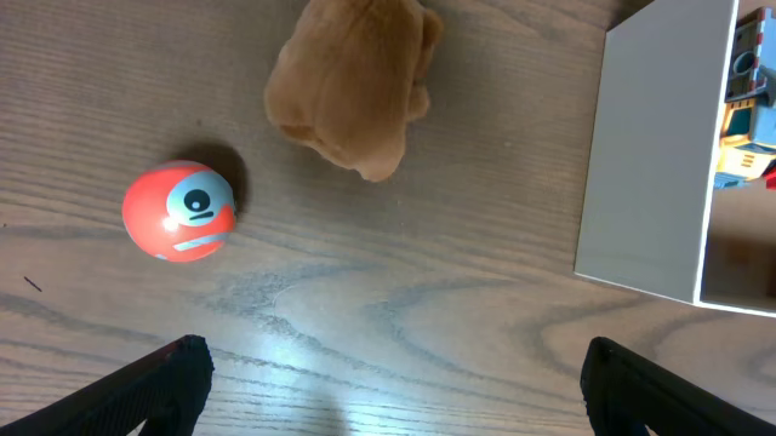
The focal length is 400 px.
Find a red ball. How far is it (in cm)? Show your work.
Pixel: (180, 210)
Edge pixels: (161, 166), (200, 258)
Size in pixels = sqrt((200 - 161)**2 + (258 - 166)**2) = 100 px
Actual size ~ 5.6 cm
Distance from the camera = focal length * actual size / size in pixels = 400 * 5.6 / 100 = 22.4 cm
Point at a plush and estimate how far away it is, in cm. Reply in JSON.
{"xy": [351, 80], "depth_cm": 19.9}
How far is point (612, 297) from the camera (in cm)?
30.4
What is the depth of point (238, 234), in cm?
26.5
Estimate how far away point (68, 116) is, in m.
0.249
